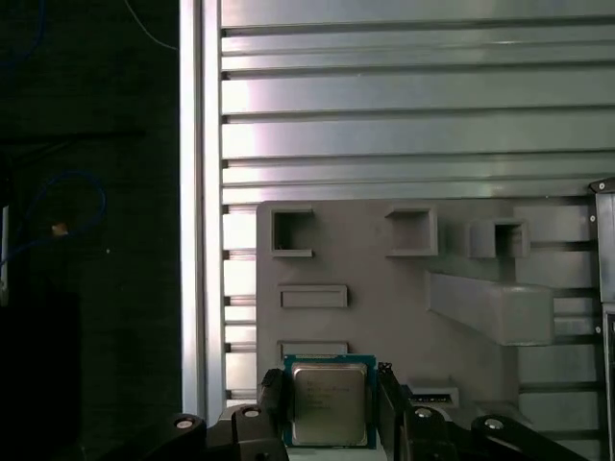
camera range to the small square silvery-topped cpu at 329,408: 14.8 centimetres
larger camera distance the spot at 494,200 or the grey plastic holder block at 509,312: The spot at 494,200
the spot at 578,346 depth estimate: 32.0 centimetres
more remote of the spot at 296,441 and the spot at 264,124: The spot at 264,124
far object the spot at 504,203 vs the spot at 79,353: The spot at 79,353
the spot at 307,69 range from camera: 33.7 centimetres
